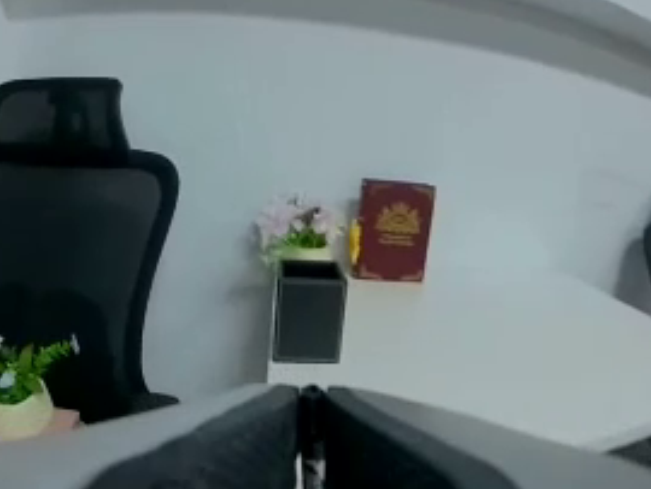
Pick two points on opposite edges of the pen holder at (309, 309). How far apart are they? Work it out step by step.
Physical span ≈ 8.6 cm
Opposite edges: (272, 310), (342, 313)
Span in the image = sqrt((342 - 272)^2 + (313 - 310)^2) = 70 px
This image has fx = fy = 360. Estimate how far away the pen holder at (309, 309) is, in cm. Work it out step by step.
Distance = focal length * physical span / span in the image = 360 * 8.6 / 70 = 44.2 cm
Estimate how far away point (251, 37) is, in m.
0.77
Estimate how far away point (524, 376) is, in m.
0.43
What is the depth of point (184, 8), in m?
0.74
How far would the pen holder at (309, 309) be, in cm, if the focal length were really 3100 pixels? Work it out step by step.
Distance = focal length * physical span / span in the image = 3100 * 8.6 / 70 = 380.9 cm
